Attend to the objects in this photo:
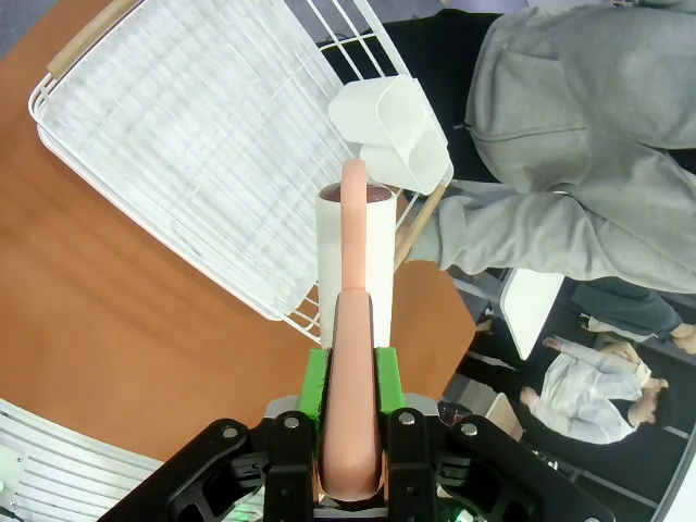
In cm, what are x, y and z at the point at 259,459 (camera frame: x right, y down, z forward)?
(-2.4, 5.2, 9.7)

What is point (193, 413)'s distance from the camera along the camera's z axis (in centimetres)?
50.7

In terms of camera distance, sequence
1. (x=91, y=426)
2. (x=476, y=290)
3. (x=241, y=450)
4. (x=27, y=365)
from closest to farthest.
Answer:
(x=241, y=450) < (x=27, y=365) < (x=91, y=426) < (x=476, y=290)

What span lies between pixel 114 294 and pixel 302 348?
0.32m

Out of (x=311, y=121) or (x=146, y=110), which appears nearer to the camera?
(x=146, y=110)

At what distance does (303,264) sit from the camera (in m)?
0.57

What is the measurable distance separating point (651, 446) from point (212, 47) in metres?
4.87

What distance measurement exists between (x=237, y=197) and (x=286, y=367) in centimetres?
28.8

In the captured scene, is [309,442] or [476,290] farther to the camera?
[476,290]

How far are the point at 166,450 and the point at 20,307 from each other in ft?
0.98

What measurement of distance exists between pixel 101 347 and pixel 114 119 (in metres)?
0.26

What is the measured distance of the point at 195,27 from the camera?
1.178ft

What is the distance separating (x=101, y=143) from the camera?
1.094 ft

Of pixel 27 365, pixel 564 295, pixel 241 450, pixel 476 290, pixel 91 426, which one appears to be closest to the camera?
pixel 241 450

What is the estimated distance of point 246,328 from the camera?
0.54m

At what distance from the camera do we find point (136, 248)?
395 mm

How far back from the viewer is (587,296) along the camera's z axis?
189.4cm

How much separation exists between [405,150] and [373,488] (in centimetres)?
41.2

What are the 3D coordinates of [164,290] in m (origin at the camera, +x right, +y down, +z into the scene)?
(-0.216, 0.028, 0.435)

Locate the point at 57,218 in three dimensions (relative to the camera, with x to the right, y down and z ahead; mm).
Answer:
(-292, -50, 321)

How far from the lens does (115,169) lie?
1.157ft

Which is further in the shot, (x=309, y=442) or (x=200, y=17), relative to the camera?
(x=200, y=17)

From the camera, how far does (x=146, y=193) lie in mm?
384
